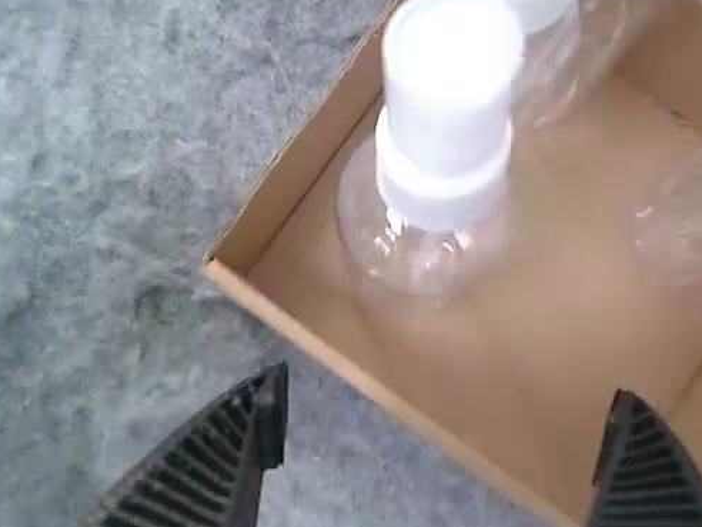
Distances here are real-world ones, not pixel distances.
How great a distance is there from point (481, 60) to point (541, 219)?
0.533ft

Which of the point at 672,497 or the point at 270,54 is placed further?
the point at 270,54

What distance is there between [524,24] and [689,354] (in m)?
0.154

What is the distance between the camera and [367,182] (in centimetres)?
13.3

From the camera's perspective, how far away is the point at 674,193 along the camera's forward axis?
22.3 cm

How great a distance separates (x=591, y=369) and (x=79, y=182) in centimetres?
19.4

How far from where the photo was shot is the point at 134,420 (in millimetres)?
218

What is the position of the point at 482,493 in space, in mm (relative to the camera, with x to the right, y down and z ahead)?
(45, 79, 218)

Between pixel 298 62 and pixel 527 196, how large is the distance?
0.326ft

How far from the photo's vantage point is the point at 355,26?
0.251m

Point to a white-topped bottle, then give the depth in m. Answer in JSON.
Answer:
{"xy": [450, 100], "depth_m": 0.081}

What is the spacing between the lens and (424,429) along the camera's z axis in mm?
167

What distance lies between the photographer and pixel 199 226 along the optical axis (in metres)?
0.233

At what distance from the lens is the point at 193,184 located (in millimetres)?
236

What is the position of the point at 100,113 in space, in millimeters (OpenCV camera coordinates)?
(-92, -55, 241)

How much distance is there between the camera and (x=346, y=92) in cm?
20.3
